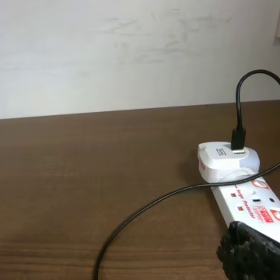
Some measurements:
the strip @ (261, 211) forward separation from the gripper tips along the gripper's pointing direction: 6 inches
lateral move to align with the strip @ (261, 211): 7 inches right
